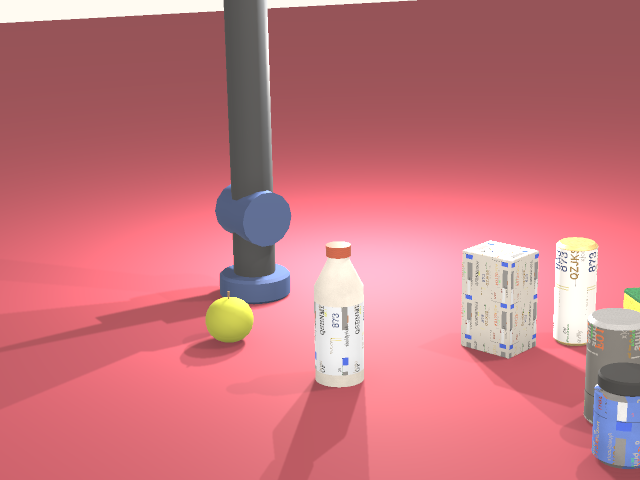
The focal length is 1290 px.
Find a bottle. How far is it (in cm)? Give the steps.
Pixel: (339, 320)
Edge pixels: (338, 241), (338, 386)
Apparent span = 386 - 241 = 145 px
Physical span ≈ 17.5 cm
Distance = focal length × physical span / apparent span = 1290 × 17.5 / 145 = 155.7 cm
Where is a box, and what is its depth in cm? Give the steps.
Pixel: (499, 298)
Edge pixels: (497, 355), (500, 243)
Apparent span = √((500 - 497)² + (355 - 243)²) = 112 px
Physical span ≈ 14.3 cm
Distance = focal length × physical span / apparent span = 1290 × 14.3 / 112 = 164.7 cm
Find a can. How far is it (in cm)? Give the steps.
Pixel: (574, 289)
Edge pixels: (572, 345), (577, 237)
Apparent span = √((577 - 572)² + (345 - 237)²) = 108 px
Physical span ≈ 14.0 cm
Distance = focal length × physical span / apparent span = 1290 × 14.0 / 108 = 167.2 cm
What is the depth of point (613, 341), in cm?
139.2
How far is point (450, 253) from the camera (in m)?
2.10
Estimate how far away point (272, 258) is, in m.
1.88
